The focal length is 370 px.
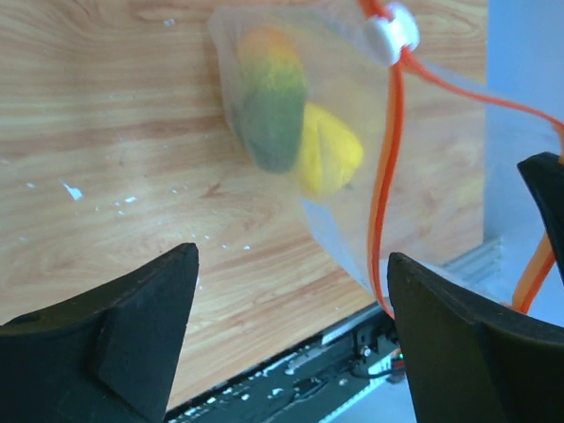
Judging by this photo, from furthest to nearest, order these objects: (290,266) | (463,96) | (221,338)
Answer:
1. (463,96)
2. (290,266)
3. (221,338)

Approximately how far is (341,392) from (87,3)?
51.2 centimetres

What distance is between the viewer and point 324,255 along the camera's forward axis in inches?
17.69

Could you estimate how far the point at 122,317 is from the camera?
0.088 m

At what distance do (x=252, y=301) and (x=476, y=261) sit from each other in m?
0.473

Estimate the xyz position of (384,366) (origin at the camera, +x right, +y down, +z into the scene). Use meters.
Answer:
(0.155, 0.234, 0.550)

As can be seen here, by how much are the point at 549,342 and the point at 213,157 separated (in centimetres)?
31.8

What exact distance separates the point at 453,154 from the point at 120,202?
0.492 meters

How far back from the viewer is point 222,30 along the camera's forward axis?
33.7 centimetres

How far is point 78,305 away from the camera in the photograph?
0.087 metres

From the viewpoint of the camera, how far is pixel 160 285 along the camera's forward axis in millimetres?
112

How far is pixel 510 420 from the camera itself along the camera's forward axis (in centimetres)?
6.7

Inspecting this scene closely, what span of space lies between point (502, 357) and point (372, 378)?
52.4 cm

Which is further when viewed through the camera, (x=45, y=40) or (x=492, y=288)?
(x=492, y=288)

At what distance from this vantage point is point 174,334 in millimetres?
126

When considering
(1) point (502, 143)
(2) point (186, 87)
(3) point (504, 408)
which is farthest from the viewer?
(1) point (502, 143)

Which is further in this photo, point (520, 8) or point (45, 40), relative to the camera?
point (520, 8)

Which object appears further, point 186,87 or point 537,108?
point 537,108

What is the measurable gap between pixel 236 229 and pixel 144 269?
25.8 centimetres

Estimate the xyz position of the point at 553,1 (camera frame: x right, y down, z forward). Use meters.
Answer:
(0.411, -0.319, 0.543)

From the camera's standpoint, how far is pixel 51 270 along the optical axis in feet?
0.948

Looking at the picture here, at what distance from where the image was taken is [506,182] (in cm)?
66.8

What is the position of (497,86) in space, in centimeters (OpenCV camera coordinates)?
(37.6, -21.8, 62.9)
